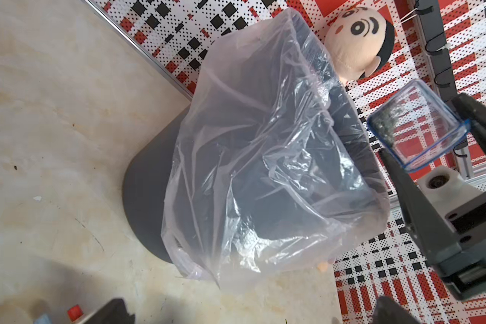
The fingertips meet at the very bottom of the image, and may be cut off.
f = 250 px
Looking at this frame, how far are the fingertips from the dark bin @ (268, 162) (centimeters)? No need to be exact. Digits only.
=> 11
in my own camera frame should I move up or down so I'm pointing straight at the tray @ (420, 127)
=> up
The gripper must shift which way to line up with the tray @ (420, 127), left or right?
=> right
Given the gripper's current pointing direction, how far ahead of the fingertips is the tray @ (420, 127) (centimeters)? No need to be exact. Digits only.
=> 13
